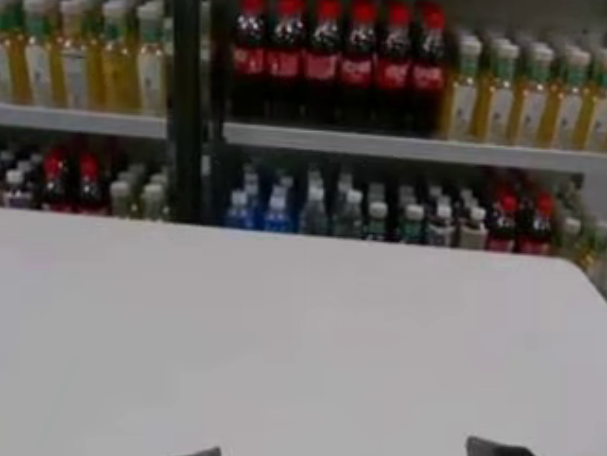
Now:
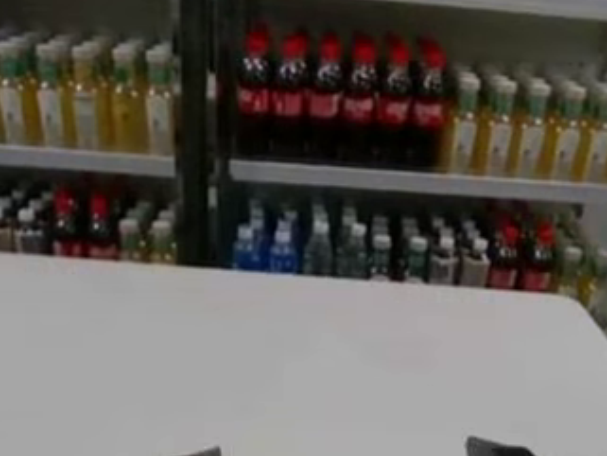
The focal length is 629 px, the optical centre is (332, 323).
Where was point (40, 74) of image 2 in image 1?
[28, 29]
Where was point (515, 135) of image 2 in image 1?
[516, 101]
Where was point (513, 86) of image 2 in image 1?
[515, 50]
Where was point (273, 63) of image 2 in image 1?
[269, 22]
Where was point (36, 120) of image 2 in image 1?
[24, 77]
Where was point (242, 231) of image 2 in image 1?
[236, 196]
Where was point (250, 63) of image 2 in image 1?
[245, 21]
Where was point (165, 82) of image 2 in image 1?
[157, 39]
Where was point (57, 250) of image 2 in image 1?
[46, 209]
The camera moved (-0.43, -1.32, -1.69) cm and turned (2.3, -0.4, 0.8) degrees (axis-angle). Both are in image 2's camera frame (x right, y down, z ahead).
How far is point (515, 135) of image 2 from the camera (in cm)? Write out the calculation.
Match in image 1: (516, 101)
Lens distortion: small
Corrected for the turn = (516, 101) rotated by (-2.3, 0.4, -0.8) degrees = (515, 126)
Parallax in y = 126 − 135 = -9 px, too small to triangulate
Depth by eye ≈ 129.0 cm
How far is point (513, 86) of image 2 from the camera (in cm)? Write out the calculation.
Match in image 1: (515, 50)
Lens distortion: small
Corrected for the turn = (515, 50) rotated by (-2.3, 0.4, -0.8) degrees = (513, 76)
Parallax in y = 76 − 86 = -10 px
Pixels from centre = 76 − 323 = -247 px
Depth = (focal length × move down − pixels from centre × move ahead) / parallax = (629 × (-1.32) − (-247) × (-1.69)) / (-10) = (-830.28 − 417.43) / (-10) = -1247.71 / (-10) = 124.8 cm
